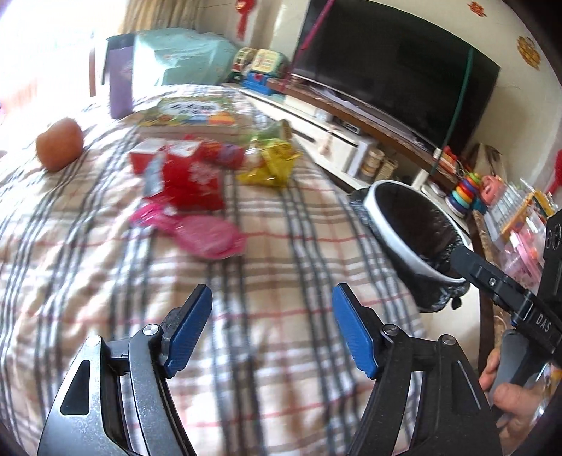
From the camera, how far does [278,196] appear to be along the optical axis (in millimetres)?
248

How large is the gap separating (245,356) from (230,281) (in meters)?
0.061

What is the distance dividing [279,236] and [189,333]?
0.140 metres

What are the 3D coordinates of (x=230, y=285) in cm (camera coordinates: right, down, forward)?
(-3.9, 4.5, 16.4)

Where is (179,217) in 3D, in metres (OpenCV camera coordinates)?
(-0.088, -0.010, 0.176)

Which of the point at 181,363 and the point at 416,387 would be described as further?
the point at 416,387

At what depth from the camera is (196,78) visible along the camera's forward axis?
1.252 metres

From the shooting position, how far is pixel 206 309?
0.101 metres

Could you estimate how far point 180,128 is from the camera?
0.911ft

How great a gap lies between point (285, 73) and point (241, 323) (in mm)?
1613

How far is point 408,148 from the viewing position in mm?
898

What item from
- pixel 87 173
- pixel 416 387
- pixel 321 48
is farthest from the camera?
pixel 321 48

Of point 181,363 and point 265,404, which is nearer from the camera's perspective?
point 181,363

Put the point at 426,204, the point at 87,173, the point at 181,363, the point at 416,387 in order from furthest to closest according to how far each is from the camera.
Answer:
the point at 426,204 > the point at 87,173 > the point at 416,387 > the point at 181,363

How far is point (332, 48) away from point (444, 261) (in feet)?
4.511

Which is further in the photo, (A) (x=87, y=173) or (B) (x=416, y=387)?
(A) (x=87, y=173)

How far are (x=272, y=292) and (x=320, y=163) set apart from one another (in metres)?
1.167

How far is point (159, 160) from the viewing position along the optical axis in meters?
0.152

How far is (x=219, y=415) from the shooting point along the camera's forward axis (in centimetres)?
9.4

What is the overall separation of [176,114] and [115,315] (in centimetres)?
32.7

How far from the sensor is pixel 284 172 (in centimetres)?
23.4

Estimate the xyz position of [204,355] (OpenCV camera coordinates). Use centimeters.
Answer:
(-5.0, 8.5, 12.1)

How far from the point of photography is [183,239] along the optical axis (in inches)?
6.37
